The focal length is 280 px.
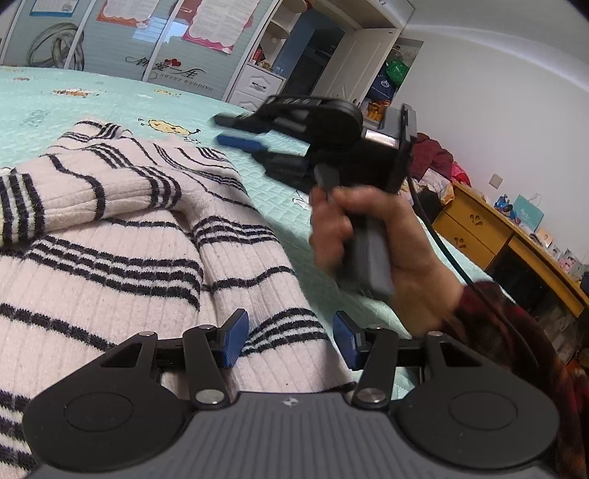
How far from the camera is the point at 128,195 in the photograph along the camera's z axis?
14.1 centimetres

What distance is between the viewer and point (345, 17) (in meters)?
2.23

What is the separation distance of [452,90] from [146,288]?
2.50 metres

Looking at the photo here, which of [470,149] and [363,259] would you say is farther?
[470,149]

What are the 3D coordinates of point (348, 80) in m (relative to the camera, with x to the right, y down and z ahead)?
(0.607, -1.756, 2.399)

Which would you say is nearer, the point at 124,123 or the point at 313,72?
the point at 124,123

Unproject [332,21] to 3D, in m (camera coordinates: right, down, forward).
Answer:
(0.521, -2.772, 2.438)

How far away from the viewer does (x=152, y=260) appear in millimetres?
131

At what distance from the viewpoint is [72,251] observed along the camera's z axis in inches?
4.14

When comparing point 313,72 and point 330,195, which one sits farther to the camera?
point 313,72

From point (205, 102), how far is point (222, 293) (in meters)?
1.01

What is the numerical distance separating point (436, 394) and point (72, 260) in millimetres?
151

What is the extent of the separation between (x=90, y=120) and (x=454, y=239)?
5.019ft

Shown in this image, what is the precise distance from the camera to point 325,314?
0.689 ft

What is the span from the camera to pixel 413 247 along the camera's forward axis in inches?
7.67

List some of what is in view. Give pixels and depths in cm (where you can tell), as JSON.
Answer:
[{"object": "wooden dresser", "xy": [490, 240], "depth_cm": 111.0}, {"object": "teal quilted cover", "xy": [74, 100]}]

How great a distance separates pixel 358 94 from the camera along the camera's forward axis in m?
2.28

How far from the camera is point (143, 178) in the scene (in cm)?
15.0
